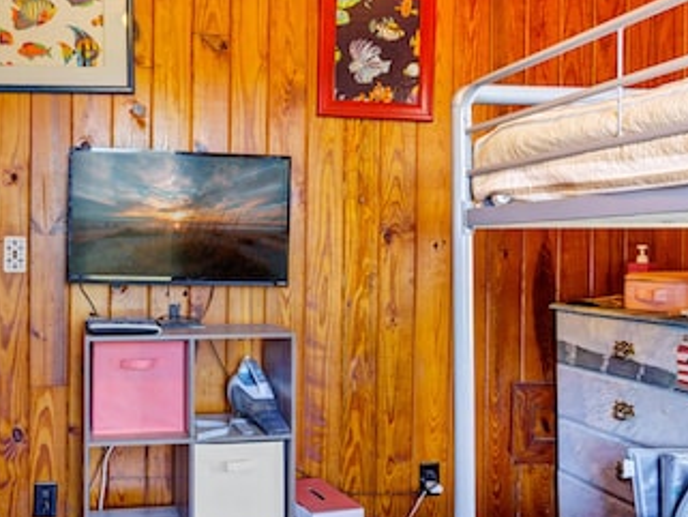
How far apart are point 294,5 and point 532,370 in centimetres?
153

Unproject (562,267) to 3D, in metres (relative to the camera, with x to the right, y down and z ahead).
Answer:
(0.80, 0.03, 3.45)

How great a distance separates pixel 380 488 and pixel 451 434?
1.04 ft

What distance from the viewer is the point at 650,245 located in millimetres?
3456

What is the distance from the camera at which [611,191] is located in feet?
5.47

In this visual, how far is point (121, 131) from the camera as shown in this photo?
308cm

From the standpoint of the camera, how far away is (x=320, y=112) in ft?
10.6

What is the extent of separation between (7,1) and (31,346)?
1093 millimetres

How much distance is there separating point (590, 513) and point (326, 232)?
1.27 meters

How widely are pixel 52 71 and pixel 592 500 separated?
2.20m

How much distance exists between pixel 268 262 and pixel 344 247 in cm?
28

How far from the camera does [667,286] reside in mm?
2813

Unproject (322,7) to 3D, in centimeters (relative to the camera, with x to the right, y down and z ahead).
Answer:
(-7, -84, 321)

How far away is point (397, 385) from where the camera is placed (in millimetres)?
3287

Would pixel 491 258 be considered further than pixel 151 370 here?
Yes

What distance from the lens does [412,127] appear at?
10.9 ft

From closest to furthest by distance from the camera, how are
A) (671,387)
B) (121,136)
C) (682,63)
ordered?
1. (682,63)
2. (671,387)
3. (121,136)

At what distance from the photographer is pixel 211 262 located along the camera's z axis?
3.07 m

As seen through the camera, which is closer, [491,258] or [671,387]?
[671,387]

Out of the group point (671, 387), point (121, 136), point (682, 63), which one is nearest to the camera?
point (682, 63)

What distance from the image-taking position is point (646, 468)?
7.40 feet

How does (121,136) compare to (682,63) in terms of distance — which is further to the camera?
(121,136)

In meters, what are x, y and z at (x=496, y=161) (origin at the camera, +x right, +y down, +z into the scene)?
(0.32, -0.20, 2.00)
